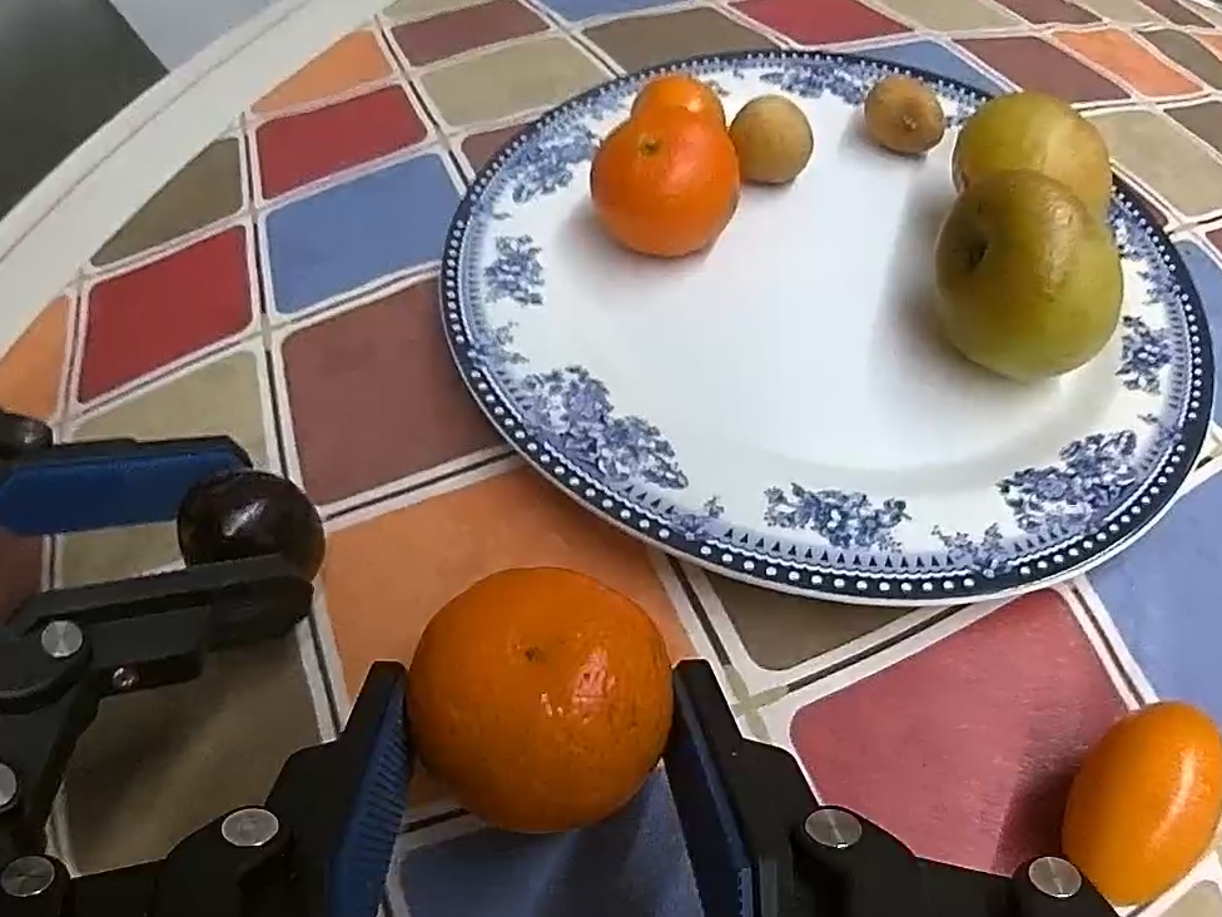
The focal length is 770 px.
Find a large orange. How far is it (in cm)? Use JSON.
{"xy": [537, 677], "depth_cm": 10.3}
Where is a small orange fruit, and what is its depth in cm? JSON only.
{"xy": [662, 174], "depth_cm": 18.1}
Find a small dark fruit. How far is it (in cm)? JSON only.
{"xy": [238, 512], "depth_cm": 13.4}
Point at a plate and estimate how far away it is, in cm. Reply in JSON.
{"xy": [766, 406], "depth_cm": 17.1}
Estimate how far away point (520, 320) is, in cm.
18.8
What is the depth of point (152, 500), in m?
0.14
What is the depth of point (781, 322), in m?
0.18
